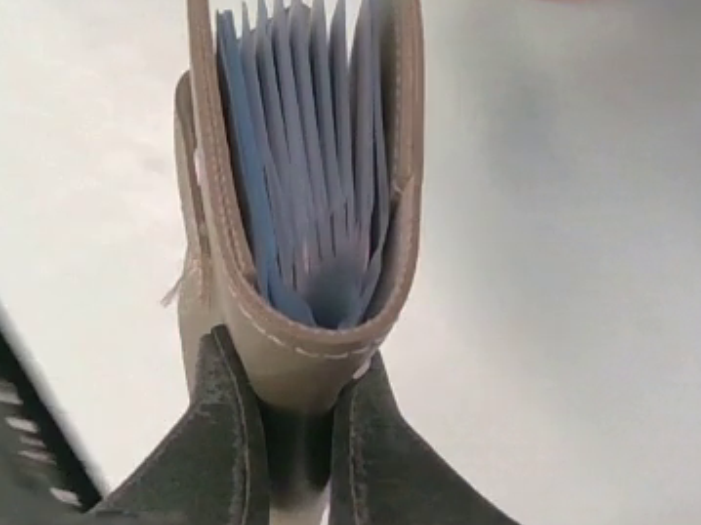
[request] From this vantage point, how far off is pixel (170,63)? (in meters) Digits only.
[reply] 0.271
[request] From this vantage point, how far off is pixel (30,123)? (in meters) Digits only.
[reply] 0.287
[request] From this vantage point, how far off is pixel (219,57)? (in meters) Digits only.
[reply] 0.123
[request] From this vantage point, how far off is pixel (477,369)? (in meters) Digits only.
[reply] 0.282
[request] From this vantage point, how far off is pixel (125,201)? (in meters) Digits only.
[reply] 0.288
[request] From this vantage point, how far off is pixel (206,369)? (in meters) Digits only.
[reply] 0.118
